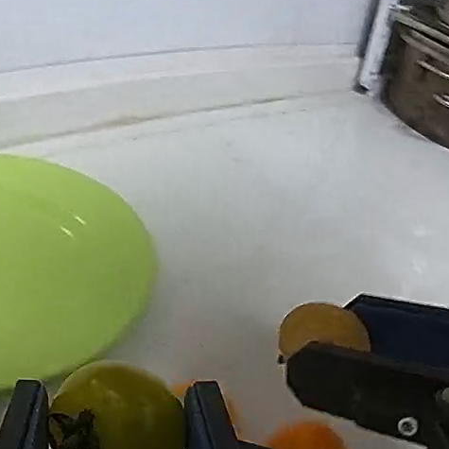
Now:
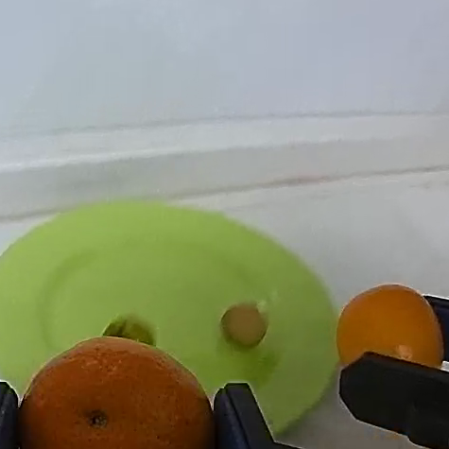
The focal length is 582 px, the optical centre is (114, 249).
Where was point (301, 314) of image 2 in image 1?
[117, 245]
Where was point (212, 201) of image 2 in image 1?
[33, 149]
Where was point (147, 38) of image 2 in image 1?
out of view
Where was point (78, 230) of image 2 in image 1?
out of view
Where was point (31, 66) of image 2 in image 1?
out of view
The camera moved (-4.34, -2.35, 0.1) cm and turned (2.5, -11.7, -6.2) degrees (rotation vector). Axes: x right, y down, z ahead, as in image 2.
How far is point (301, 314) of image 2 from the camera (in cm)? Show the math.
Same point in image 1: (117, 245)
Lens distortion: too large to triangulate
Estimated depth ~ 35.7 cm
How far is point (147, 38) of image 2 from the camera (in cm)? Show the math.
Same point in image 1: out of view, so can't triangulate
Estimated depth ~ 41.5 cm
